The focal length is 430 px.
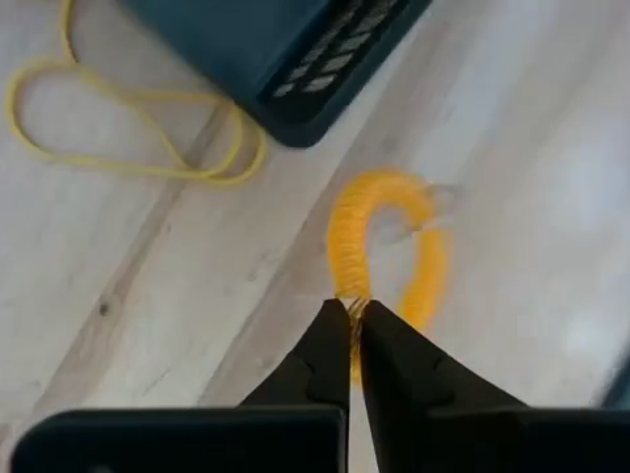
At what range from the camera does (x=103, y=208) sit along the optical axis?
13.3cm

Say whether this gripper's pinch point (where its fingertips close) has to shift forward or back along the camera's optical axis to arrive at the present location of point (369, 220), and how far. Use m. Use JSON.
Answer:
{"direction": "forward", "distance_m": 0.050}

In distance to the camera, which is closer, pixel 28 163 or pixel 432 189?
pixel 28 163

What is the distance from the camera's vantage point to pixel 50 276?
0.432 ft

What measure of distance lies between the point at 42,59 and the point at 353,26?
9.0 cm

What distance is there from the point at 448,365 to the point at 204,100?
110 millimetres

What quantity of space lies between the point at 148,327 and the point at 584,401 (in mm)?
209

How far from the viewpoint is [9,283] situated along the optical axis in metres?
0.128

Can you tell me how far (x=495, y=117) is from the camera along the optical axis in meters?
0.170

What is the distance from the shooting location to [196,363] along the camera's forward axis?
0.490 feet

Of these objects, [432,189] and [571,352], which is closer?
[432,189]

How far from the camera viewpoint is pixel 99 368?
14.0cm

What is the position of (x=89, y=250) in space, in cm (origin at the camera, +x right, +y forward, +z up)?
(-7.2, 13.4, -0.4)

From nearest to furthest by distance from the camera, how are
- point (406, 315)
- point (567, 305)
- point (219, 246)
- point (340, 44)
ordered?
point (340, 44), point (219, 246), point (406, 315), point (567, 305)

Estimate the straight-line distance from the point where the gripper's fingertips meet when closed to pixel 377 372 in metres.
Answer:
0.029

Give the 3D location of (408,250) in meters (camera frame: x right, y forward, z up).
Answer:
(0.037, 0.168, -0.005)

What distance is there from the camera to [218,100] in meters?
0.138

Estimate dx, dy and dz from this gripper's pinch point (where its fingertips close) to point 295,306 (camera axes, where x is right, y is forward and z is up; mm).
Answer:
(-16, 48, -6)

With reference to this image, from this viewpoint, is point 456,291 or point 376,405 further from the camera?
point 456,291

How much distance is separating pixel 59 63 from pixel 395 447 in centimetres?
13.5

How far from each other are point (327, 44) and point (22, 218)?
0.105m

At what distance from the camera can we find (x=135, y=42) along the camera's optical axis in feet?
0.423

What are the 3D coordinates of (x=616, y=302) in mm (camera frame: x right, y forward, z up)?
(147, 206, -32)

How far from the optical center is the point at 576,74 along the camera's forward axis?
179mm

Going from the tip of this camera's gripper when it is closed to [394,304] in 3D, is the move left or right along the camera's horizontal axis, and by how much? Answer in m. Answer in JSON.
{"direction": "right", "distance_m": 0.023}

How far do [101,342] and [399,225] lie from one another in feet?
0.372

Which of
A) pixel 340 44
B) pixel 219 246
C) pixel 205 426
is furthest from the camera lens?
pixel 219 246
